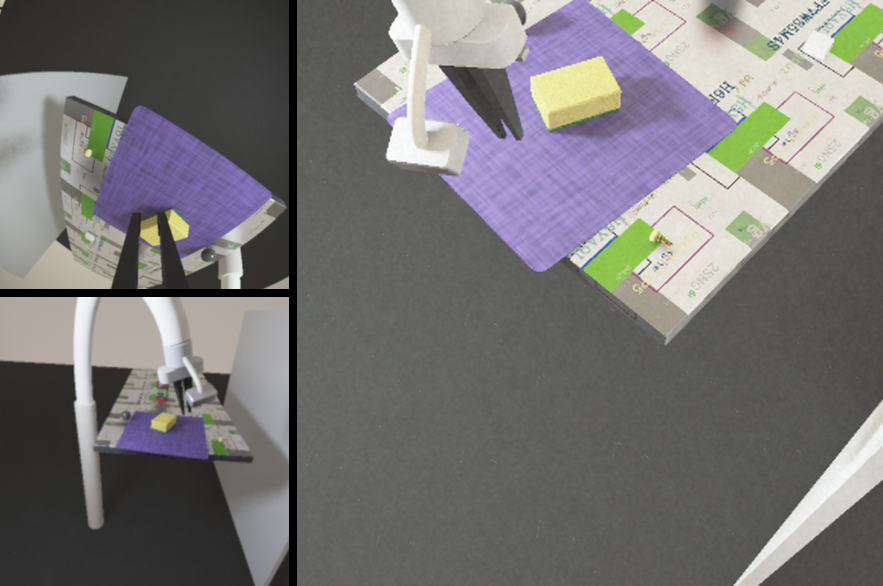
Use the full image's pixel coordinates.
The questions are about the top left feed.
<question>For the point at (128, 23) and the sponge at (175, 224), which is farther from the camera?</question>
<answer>The point at (128, 23).</answer>
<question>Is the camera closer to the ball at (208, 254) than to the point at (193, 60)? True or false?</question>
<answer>True.</answer>
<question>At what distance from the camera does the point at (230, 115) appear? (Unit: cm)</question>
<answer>81.6cm.</answer>
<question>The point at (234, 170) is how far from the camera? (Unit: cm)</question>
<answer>19.6cm.</answer>
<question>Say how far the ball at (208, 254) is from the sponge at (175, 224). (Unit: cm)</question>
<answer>14.9cm.</answer>
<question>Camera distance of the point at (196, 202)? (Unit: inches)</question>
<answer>9.4in.</answer>
